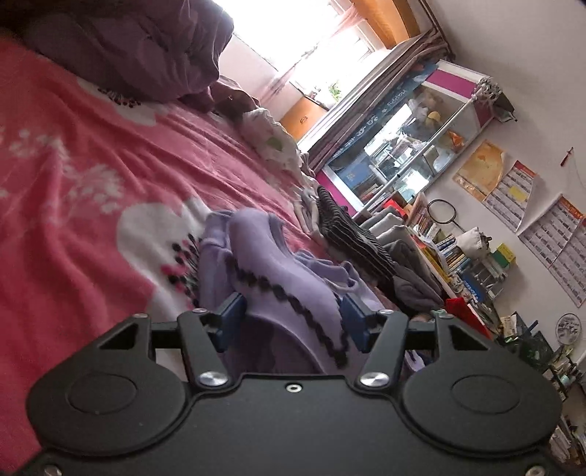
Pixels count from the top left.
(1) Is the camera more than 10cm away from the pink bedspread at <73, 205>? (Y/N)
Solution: Y
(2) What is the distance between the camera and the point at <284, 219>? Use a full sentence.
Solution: The camera is separated from the point at <284, 219> by 49.3cm.
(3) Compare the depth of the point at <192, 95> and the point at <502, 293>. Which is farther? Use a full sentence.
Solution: Of the point at <192, 95> and the point at <502, 293>, the more remote from the camera is the point at <502, 293>.
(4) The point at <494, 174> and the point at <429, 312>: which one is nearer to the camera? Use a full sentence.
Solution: Between the point at <494, 174> and the point at <429, 312>, the one more in the foreground is the point at <429, 312>.
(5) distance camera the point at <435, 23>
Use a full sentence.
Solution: The distance from the camera to the point at <435, 23> is 172.6cm.
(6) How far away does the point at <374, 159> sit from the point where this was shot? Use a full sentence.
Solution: The depth of the point at <374, 159> is 213.3cm.
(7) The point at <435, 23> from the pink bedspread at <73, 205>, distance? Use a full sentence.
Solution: The point at <435, 23> and the pink bedspread at <73, 205> sit about 292.2cm from each other.
